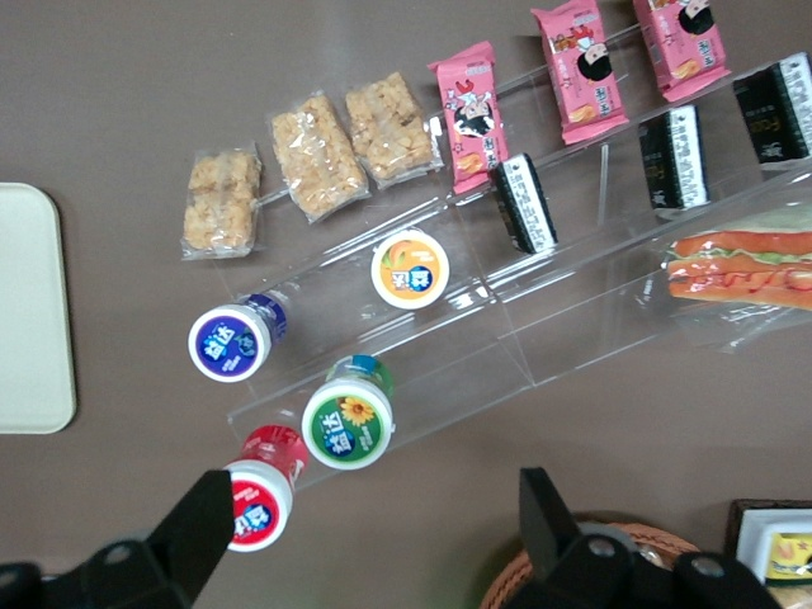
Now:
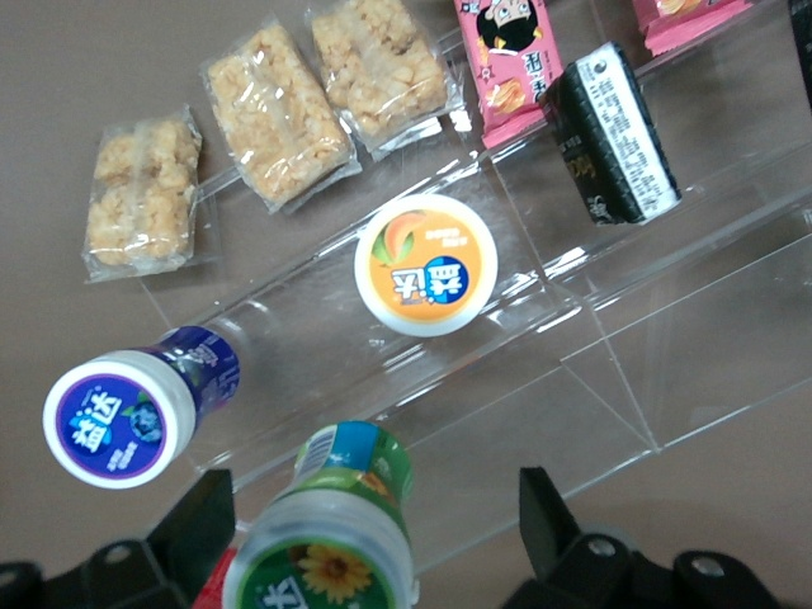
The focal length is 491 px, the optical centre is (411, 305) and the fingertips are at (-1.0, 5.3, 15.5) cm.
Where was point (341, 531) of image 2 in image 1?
[361, 393]
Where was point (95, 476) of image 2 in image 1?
[215, 374]
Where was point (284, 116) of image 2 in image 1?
[324, 160]
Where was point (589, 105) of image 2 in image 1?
[508, 187]
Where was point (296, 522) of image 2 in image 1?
[339, 388]
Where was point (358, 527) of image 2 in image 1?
[369, 392]
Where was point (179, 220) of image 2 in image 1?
[247, 222]
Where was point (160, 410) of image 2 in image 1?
[255, 338]
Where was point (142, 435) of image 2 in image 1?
[244, 352]
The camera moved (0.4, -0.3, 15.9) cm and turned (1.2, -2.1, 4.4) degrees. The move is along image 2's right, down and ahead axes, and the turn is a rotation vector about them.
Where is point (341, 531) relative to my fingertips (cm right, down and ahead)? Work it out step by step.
Match in image 1: (361, 393)
Lens distortion: small
With the camera's turn undone = (361, 393) rotated by (-1.2, 2.1, -4.4) degrees = (386, 406)
Disparity in y = 406 − 531 = -125 px
Pixels from centre = 406 − 305 = 101 px
Depth = (focal length × move down − pixels from centre × move ahead) / disparity = (491 × (-0.3) − 101 × 15.9) / (-125) = (-147.3 − 1605.9) / (-125) = -1753.2 / (-125) = 14.0 cm
Right of the camera = (x − centre x) × depth / focal length = (341 − 411) × 14.0 / 491 = -2.0 cm
Down from the camera = (y − centre y) × depth / focal length = (531 − 305) × 14.0 / 491 = 6.4 cm
Offset = (right, down, depth) − fingertips = (-2.0, 6.4, 14.0) − (-1.0, 5.3, 15.5) = (-1.0, 1.1, -1.5) cm
Is that point where the fingertips would close? maybe
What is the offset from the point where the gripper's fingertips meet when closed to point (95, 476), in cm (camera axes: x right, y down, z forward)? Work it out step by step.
Match in image 1: (215, 374)
Lens distortion: small
With the camera's turn undone = (215, 374) rotated by (-1.2, 2.1, -4.4) degrees = (241, 398)
Disparity in x = 241 − 95 = 146 px
Pixels from centre = 241 − 411 = -170 px
Depth = (focal length × move right − pixels from centre × move ahead) / disparity = (491 × 0.4 − (-170) × 15.9) / 146 = (196.4 − (-2703)) / 146 = 2899.4 / 146 = 19.9 cm
Right of the camera ≈ -13.0 cm
Down from the camera ≈ 7.0 cm
Offset = (right, down, depth) − fingertips = (-13.0, 7.0, 19.9) − (-1.0, 5.3, 15.5) = (-12.0, 1.7, 4.4) cm
Is that point where the fingertips would close? no
